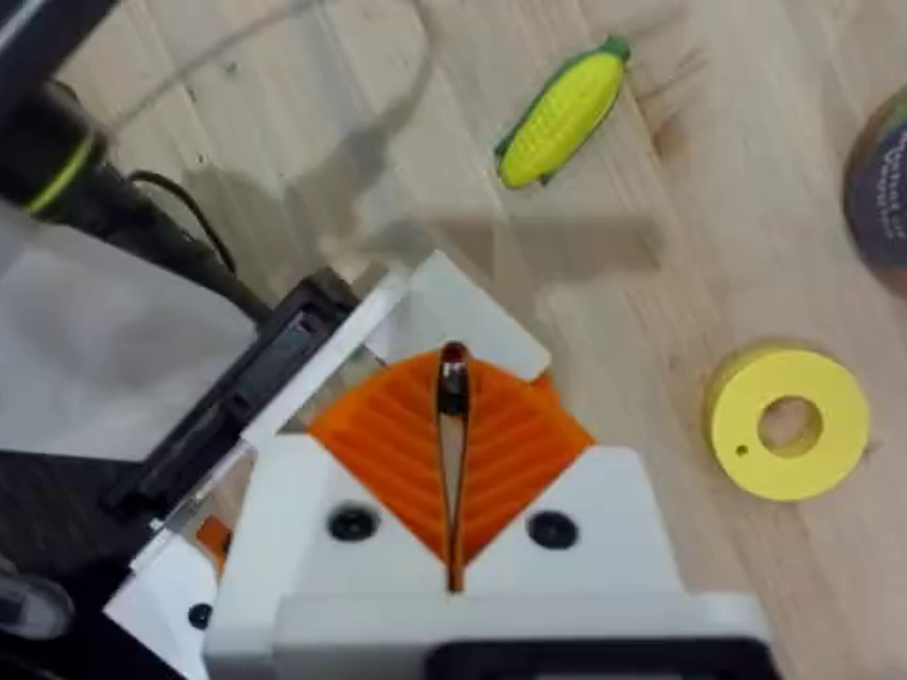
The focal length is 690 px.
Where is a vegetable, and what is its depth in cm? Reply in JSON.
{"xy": [562, 114], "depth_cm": 36.0}
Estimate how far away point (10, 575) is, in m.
1.081
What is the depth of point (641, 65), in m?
0.384
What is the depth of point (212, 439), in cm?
22.5
